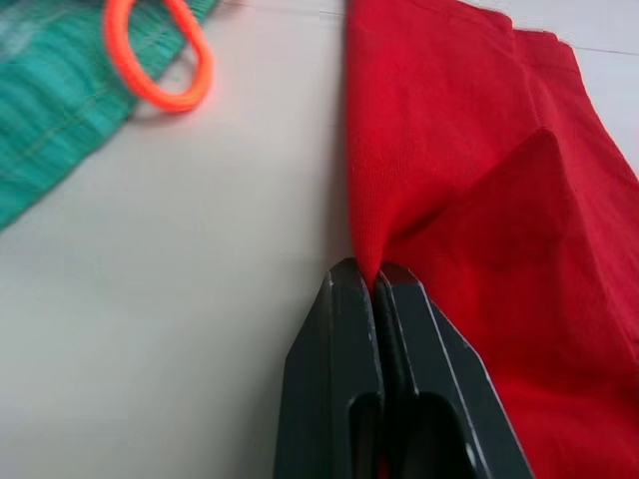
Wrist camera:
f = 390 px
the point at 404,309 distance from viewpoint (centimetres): 7
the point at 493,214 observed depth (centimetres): 10
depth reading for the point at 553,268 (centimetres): 9
